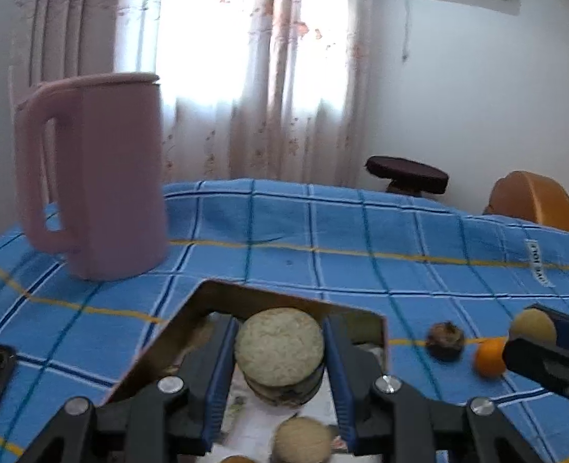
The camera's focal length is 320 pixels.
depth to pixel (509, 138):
1.948 m
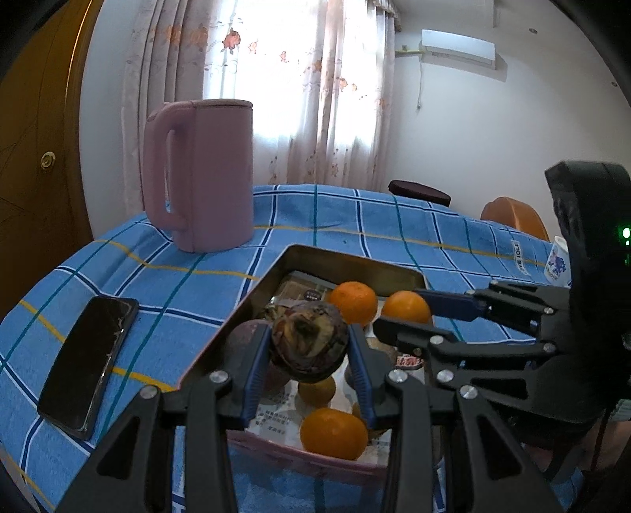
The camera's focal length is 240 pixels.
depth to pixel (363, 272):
0.256 m
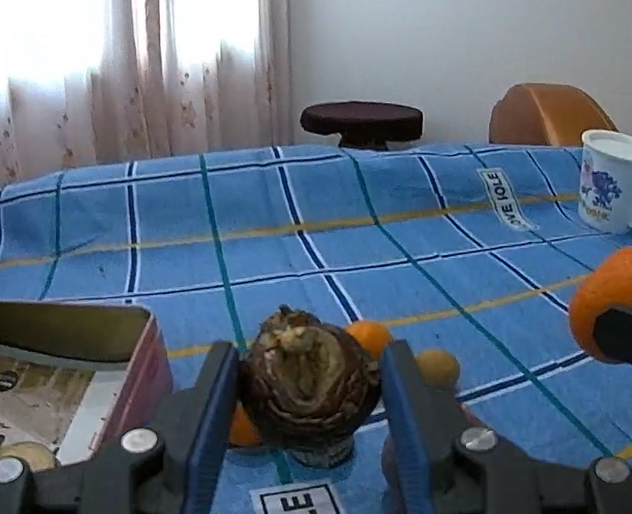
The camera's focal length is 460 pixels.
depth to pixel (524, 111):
1.467 m
